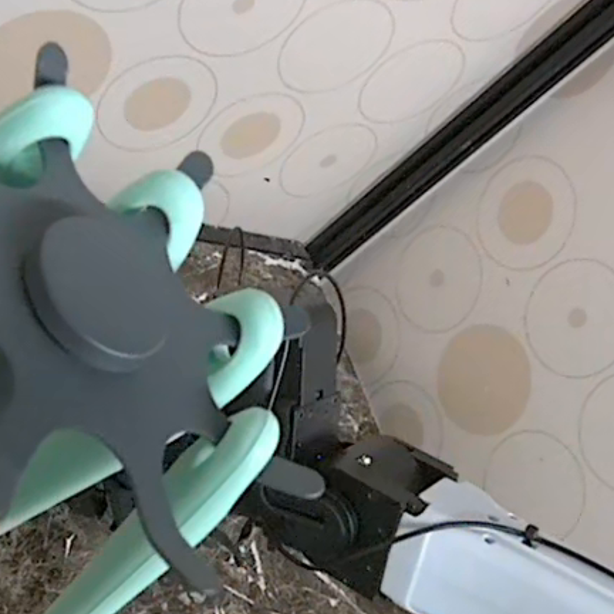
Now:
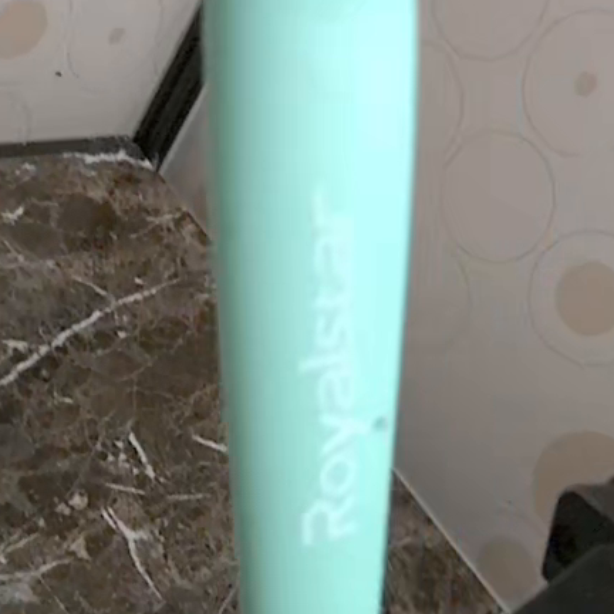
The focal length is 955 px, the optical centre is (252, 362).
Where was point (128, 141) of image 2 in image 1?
[302, 249]
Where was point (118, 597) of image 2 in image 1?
out of view
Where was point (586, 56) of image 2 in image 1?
out of view
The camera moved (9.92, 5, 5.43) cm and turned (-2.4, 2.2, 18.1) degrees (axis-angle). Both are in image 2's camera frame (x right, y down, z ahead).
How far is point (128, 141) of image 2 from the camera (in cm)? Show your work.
In image 1: (302, 249)
Lens distortion: small, but non-square pixels can throw off triangulation
Depth ~ 100.2 cm
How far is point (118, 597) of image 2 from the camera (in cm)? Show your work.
In image 1: out of view, so can't triangulate
Depth ~ 61.6 cm
